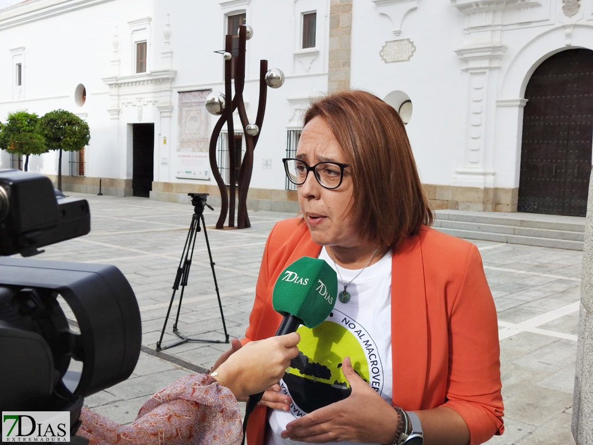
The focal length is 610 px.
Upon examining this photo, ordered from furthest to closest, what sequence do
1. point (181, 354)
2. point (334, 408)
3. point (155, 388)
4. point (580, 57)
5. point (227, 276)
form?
point (580, 57) > point (227, 276) > point (181, 354) > point (155, 388) > point (334, 408)

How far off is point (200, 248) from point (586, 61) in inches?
348

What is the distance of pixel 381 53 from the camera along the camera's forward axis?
1541cm

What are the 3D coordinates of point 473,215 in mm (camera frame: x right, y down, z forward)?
(3670, -155, 12586)

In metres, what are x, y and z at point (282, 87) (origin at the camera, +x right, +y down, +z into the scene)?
(-0.40, -3.94, 17.66)

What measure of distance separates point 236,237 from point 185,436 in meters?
10.6

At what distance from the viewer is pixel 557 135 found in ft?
43.0

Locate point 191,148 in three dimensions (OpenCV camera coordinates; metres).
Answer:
(-3.45, -2.42, 19.91)

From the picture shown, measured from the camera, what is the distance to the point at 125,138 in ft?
73.9

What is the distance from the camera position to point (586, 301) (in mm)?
2395

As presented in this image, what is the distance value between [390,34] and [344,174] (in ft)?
47.5

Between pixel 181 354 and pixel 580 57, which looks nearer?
pixel 181 354

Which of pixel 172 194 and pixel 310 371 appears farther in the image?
pixel 172 194

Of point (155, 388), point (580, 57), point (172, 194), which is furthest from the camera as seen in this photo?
point (172, 194)

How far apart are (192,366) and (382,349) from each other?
293 cm

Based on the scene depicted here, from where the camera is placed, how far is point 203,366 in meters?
4.32

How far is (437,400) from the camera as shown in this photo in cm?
163

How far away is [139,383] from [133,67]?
65.6ft

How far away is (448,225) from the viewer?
41.1ft

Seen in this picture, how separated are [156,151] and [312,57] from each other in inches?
284

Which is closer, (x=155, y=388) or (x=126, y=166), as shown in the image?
(x=155, y=388)

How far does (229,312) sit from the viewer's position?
5.93 meters

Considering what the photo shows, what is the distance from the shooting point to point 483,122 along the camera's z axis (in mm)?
13547
